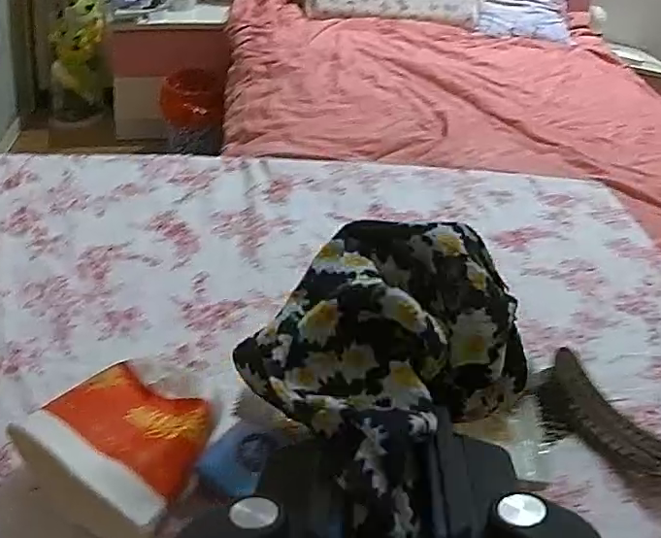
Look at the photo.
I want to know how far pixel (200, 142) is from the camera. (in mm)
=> Roughly 1859 millimeters.
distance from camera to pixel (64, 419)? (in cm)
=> The camera is 24 centimeters from pixel (64, 419).
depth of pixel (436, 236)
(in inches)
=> That's 5 inches.
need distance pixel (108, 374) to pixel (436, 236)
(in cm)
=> 21 centimeters or so.
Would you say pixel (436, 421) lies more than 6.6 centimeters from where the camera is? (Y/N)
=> Y
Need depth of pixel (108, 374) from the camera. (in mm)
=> Approximately 272 millimeters.
